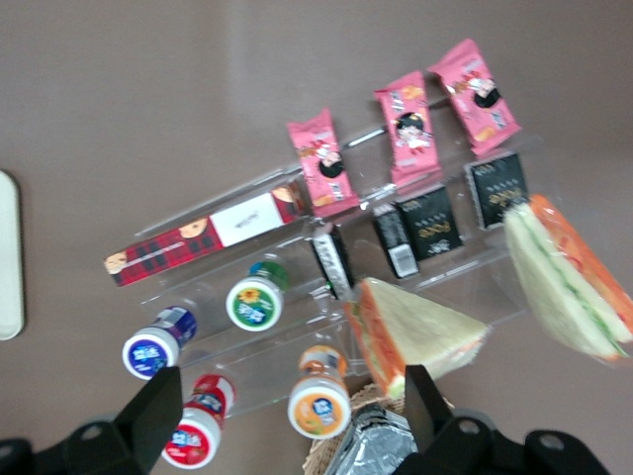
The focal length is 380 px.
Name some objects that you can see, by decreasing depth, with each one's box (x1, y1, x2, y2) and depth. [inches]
1. brown woven basket: [303, 383, 405, 475], 21.9 in
2. silver foil package: [325, 404, 417, 475], 20.5 in
3. pink snack packet: [287, 108, 359, 217], 18.3 in
4. pink snack packet: [375, 70, 439, 186], 17.4 in
5. pink snack packet: [428, 39, 521, 156], 17.3 in
6. red plaid cookie box: [104, 183, 305, 286], 16.7 in
7. black small box: [397, 186, 463, 261], 16.3 in
8. white-capped small bottle: [122, 307, 197, 380], 15.9 in
9. black small box: [465, 153, 528, 230], 15.8 in
10. black small box: [312, 223, 354, 300], 15.7 in
11. black small box: [374, 205, 419, 278], 15.4 in
12. white-capped small bottle: [226, 258, 289, 332], 15.3 in
13. white-capped small bottle: [162, 374, 235, 469], 13.8 in
14. white-capped small bottle: [288, 345, 351, 439], 13.3 in

